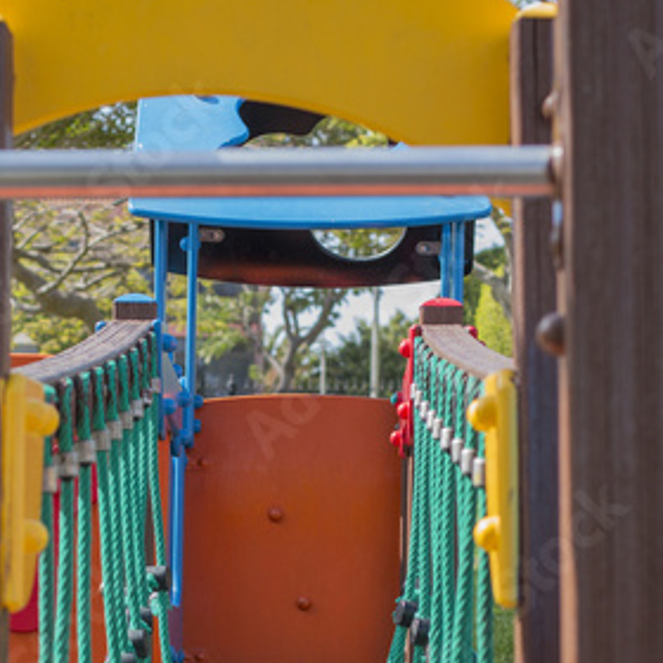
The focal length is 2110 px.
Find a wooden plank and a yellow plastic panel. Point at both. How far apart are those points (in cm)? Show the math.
Wooden plank: at (533, 564), depth ~ 280.5 cm
Yellow plastic panel: at (500, 484), depth ~ 276.3 cm
Difference in the image plane ~ 11.7 cm
Depth difference = 280.5 - 276.3 = 4.2 cm
Total distance = sqrt(difference in the image plane**2 + depth difference**2) = sqrt(11.7**2 + 4.2**2) = 12.4 cm
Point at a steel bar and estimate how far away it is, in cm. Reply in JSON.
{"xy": [247, 171], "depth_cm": 257.0}
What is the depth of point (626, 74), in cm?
256.1
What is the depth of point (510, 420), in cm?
279.2
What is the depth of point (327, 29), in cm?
311.0
